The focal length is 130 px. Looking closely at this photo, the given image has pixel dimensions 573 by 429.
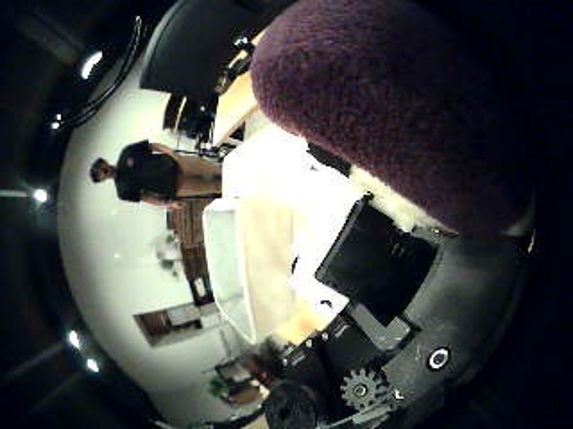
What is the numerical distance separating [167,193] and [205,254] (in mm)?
1366

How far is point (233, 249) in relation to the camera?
0.436 m

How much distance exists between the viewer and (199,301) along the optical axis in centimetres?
194.2

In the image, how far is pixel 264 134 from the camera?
1.394 feet

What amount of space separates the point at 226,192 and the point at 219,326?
3.516 meters

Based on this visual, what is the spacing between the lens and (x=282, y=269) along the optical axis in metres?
0.297

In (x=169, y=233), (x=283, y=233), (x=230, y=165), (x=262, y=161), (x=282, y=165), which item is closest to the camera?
(x=283, y=233)

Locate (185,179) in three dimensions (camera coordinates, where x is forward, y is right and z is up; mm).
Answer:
(1080, -941, 298)

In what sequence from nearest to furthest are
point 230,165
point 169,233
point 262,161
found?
point 262,161 < point 230,165 < point 169,233

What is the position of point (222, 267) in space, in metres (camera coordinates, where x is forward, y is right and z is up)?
(0.403, -0.205, -0.185)

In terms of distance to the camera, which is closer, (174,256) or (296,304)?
(296,304)

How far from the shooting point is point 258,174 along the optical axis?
44.6cm

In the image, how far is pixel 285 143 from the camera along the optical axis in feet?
1.184

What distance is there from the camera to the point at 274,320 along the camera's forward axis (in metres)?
0.270

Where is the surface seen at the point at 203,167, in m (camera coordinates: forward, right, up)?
(1.209, -0.830, 0.448)

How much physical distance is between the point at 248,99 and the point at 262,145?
18.9 centimetres

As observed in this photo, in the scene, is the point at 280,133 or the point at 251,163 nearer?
the point at 280,133

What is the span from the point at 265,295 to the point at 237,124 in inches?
22.60

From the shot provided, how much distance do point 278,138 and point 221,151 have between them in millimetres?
2491

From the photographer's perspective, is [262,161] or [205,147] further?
[205,147]

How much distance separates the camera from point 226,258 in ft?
1.361

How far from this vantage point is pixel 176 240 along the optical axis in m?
1.855

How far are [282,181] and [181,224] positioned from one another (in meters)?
2.121
